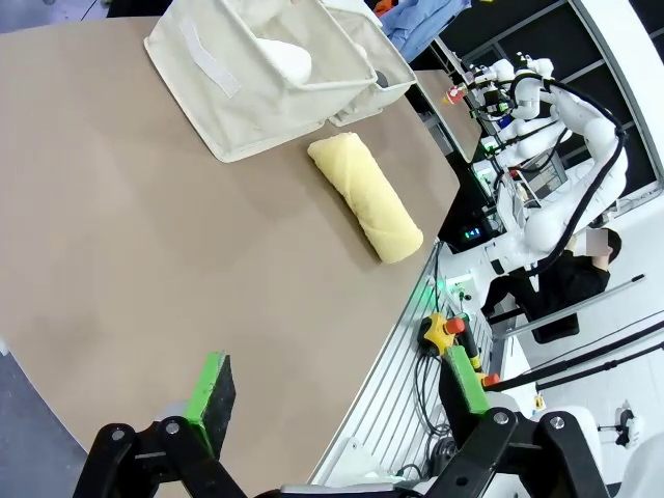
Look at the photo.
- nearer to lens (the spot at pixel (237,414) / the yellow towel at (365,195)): the spot at pixel (237,414)
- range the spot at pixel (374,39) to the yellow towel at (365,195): 51.0 centimeters
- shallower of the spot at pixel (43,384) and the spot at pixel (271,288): the spot at pixel (43,384)
